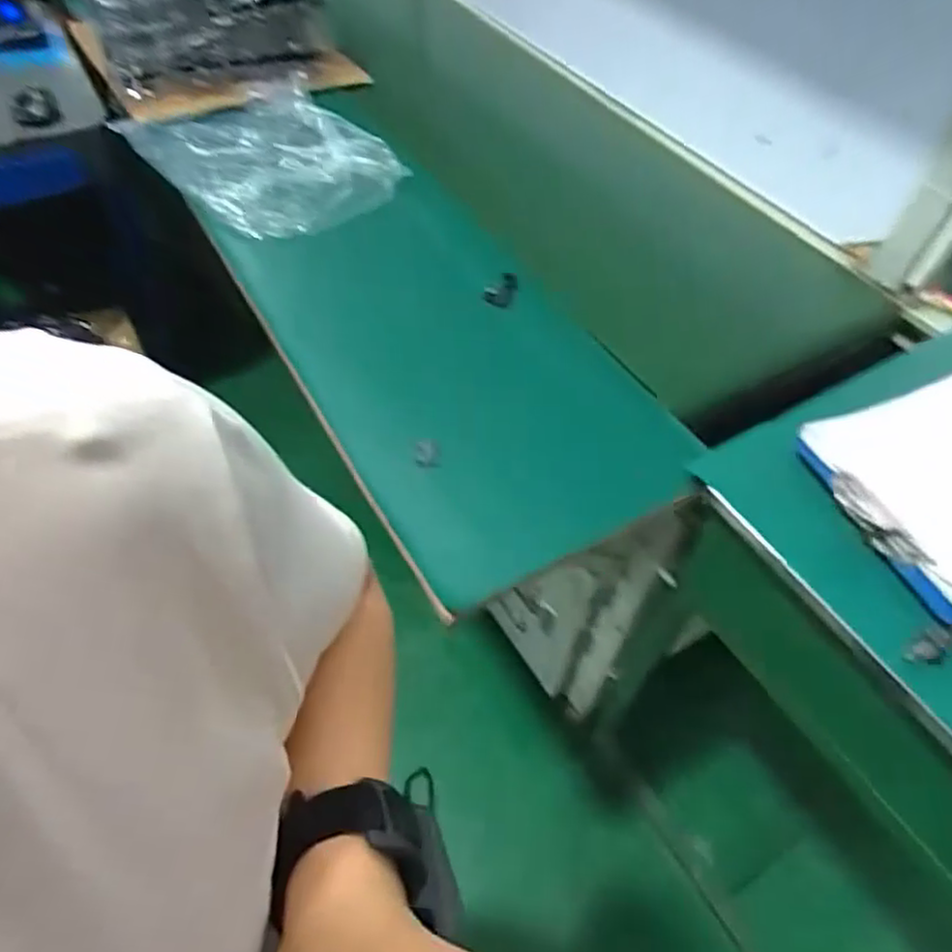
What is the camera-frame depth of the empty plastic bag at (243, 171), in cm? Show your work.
Opposite edges: (113, 127), (410, 173)
Actual size parallel to the image plane: about 45.7 cm
Size in pixels = sqrt((410 - 113)^2 + (173 - 127)^2) = 301 px
Focal length: about 690 px
Distance from the camera = focal length * actual size / size in pixels = 690 * 45.7 / 301 = 104.8 cm
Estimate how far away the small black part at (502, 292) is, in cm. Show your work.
Opposite edges: (503, 272), (503, 309)
Actual size parallel to the image plane: about 4.9 cm
Size in pixels = 309 - 272 = 37 px
Distance from the camera = focal length * actual size / size in pixels = 690 * 4.9 / 37 = 91.4 cm
